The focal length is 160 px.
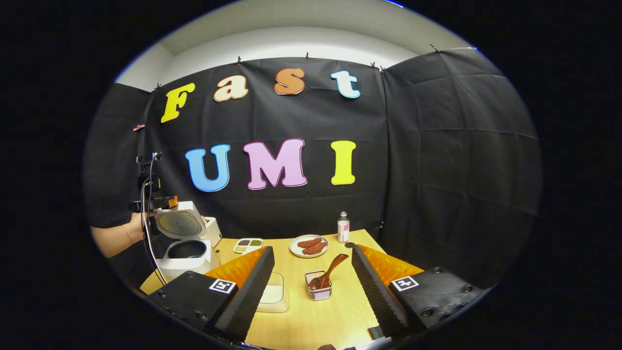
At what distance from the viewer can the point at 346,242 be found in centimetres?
74.0

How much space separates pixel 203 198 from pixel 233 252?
1.447 ft

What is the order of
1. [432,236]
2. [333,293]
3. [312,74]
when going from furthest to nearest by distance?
[312,74]
[432,236]
[333,293]

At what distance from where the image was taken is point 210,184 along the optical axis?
82.5cm

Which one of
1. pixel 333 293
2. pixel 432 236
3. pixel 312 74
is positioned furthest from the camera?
pixel 312 74

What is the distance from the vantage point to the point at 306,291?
41.7 centimetres

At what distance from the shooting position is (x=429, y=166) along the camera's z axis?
0.736 metres

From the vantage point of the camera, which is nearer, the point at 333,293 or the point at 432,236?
the point at 333,293

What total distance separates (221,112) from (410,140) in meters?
1.240

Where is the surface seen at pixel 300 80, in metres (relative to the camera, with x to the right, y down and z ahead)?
(-0.084, -0.753, 0.857)

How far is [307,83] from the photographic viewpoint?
0.871 metres

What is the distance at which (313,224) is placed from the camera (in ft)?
3.172

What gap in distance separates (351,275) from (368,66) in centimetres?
162.7

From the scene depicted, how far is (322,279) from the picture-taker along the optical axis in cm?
37.4

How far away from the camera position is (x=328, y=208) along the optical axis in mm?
972

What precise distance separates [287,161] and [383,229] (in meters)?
0.893

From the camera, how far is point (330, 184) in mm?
959

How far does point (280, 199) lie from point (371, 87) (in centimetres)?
115.3

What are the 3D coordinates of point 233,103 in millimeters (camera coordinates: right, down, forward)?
(-498, -541, 789)

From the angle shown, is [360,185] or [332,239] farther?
[360,185]

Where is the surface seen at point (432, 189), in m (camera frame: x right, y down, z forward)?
(0.706, 0.076, 0.717)

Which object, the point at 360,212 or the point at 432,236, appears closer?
the point at 432,236

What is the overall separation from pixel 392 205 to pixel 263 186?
2.884ft
